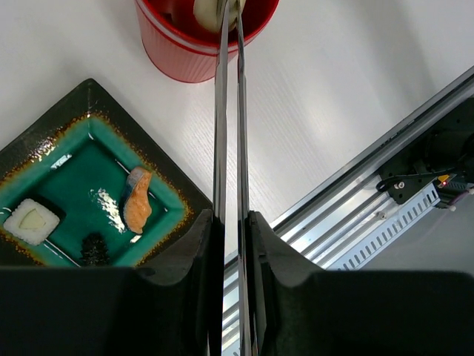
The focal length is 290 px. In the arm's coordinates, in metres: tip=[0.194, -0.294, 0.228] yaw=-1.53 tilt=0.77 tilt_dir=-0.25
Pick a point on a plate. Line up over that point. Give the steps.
Plate: at (71, 162)
Going straight down, the gripper lands at: (189, 172)
Offset right in the image ≈ -0.129 m
Offset up in the image ≈ 0.013 m
Image right, in the arm's axes = (cos(yaw), sin(yaw)) = (cos(-1.53), sin(-1.53)) = (0.041, -0.999)
Image up, in the arm's axes = (-sin(yaw), cos(yaw)) = (0.999, 0.041)
Move = offset right × image right + offset up × image up = -0.129 × (0.041, -0.999) + 0.013 × (0.999, 0.041) = (0.008, 0.129) m
Goal = tip + move = (0.194, -0.294) + (0.008, 0.129) = (0.202, -0.165) m
Distance to move = √(0.008² + 0.129²) = 0.129 m
Lined up before the move (within 0.02 m)? 0.129 ≥ 0.02, so no
